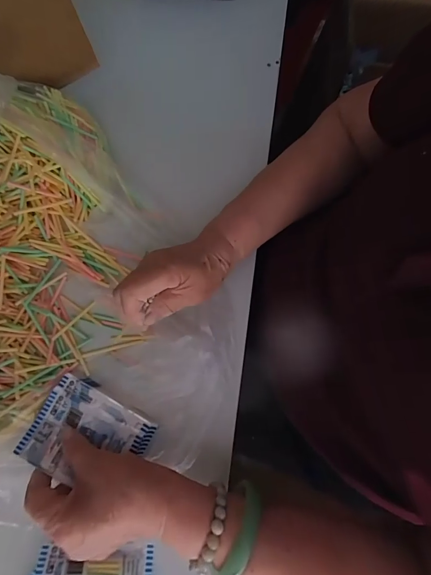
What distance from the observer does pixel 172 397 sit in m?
0.365

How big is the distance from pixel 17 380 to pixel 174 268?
0.210m

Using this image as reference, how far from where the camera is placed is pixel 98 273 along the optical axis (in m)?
0.381

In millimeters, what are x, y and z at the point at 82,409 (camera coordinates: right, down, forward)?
(-139, 120, 353)

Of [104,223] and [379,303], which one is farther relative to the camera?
[104,223]

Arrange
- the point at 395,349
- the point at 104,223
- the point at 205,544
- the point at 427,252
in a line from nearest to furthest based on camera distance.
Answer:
the point at 427,252, the point at 395,349, the point at 205,544, the point at 104,223

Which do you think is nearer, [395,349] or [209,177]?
[395,349]

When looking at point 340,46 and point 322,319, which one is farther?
point 340,46

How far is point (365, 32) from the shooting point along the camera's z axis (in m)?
0.642

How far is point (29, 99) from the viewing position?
1.153ft

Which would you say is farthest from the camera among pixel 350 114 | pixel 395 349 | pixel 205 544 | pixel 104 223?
pixel 104 223

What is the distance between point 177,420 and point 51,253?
0.762 feet

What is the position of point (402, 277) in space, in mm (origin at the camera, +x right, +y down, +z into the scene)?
(125, -10, 241)

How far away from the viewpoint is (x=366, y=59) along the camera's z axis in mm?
686

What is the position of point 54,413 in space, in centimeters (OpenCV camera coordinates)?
(-16.7, 12.4, 34.9)

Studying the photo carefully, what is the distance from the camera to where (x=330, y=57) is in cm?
68.4

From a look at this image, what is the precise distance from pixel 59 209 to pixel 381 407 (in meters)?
0.370

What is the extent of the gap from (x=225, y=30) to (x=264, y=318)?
0.468m

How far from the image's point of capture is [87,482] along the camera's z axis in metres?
0.295

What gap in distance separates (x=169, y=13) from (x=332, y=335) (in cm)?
53.1

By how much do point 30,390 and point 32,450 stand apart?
5.7cm

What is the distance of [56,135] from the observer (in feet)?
1.146

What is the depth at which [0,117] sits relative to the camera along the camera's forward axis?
0.329 m
